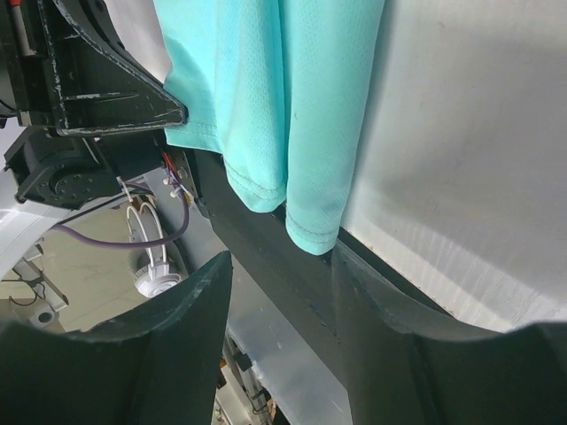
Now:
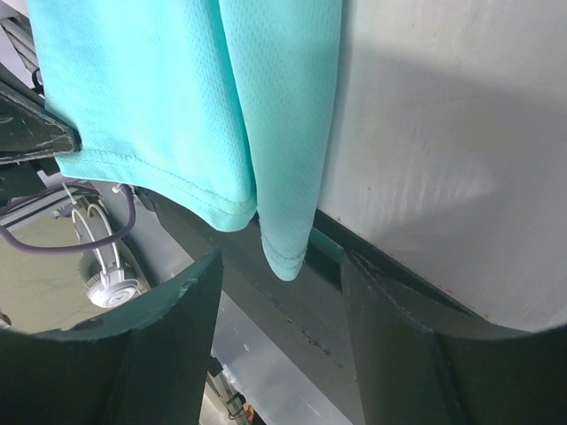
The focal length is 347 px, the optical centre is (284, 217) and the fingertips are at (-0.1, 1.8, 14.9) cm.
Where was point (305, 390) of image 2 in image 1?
[332, 388]
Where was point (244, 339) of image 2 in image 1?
[277, 338]
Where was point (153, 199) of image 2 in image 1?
[210, 209]
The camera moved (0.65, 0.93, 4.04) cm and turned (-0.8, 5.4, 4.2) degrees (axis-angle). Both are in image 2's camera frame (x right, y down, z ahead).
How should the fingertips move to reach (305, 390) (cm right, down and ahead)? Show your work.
Same point in image 1: (332, 388)
Lens distortion: small, but there's too little parallax to triangulate reliably
Depth: about 27.8 cm
Right of the camera = (x - centre x) * depth / focal length = (305 - 284) * 27.8 / 347 = 1.7 cm
Down from the camera = (y - centre y) * depth / focal length = (390 - 217) * 27.8 / 347 = 13.9 cm
From the fingertips = (right, down, depth) - fingertips = (1.7, 13.9, 27.8) - (-0.1, 1.8, 14.9) = (1.8, 12.1, 12.9) cm
Between the fingers? no
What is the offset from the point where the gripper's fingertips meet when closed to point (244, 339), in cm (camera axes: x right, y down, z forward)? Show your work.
Same point in image 1: (277, 338)
Lens distortion: small
Without the rotation = (277, 338) rotated by (0.8, -5.4, -4.2) degrees = (253, 335)
Shift in x = 253 - 244 = 9 px, too small to triangulate
Depth: about 35.5 cm
Right of the camera: about -4.2 cm
Down from the camera: about 12.6 cm
From the fingertips = (right, down, depth) - fingertips = (-4.2, 12.6, 35.5) - (-0.1, 1.8, 14.9) = (-4.1, 10.8, 20.6) cm
Between the fingers? no
